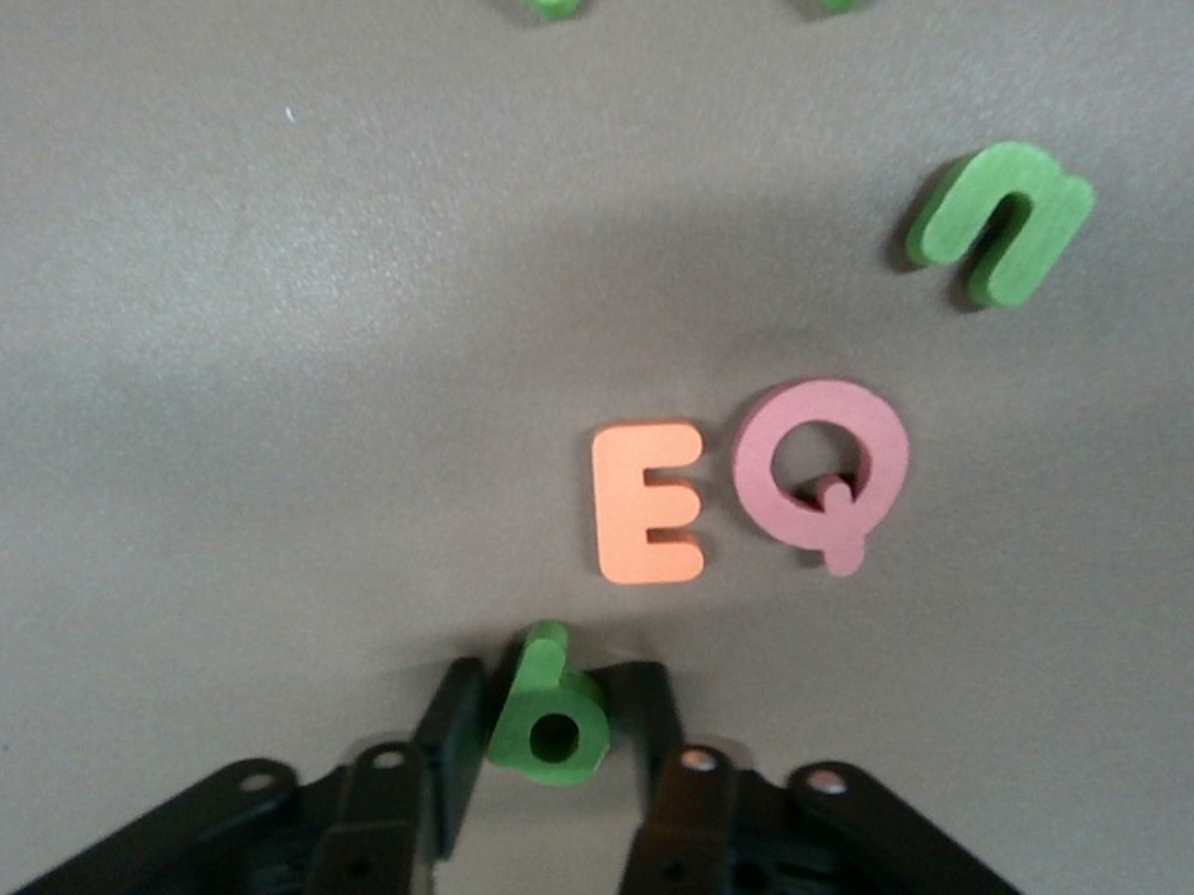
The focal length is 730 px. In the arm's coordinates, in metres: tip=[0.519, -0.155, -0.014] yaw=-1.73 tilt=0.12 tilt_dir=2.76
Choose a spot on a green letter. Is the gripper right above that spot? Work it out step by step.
Green letter: at (551, 718)
Going straight down, the gripper lands at: (557, 728)
Error right in the image ≈ 0.000 m
Error up in the image ≈ 0.008 m
Image right, in the arm's axes = (cos(yaw), sin(yaw)) = (cos(-1.73), sin(-1.73)) = (-0.159, -0.987)
Image up, in the arm's axes = (-sin(yaw), cos(yaw)) = (0.987, -0.159)
Move = error right × image right + error up × image up = 0.000 × (-0.159, -0.987) + 0.008 × (0.987, -0.159) = (0.008, -0.001) m
Goal = tip + move = (0.519, -0.155) + (0.008, -0.001) = (0.527, -0.156) m
Length of the move = √(0.008² + (-0.001)²) = 0.008 m
Lined up (within 0.02 m)? 0.008 < 0.02, so yes
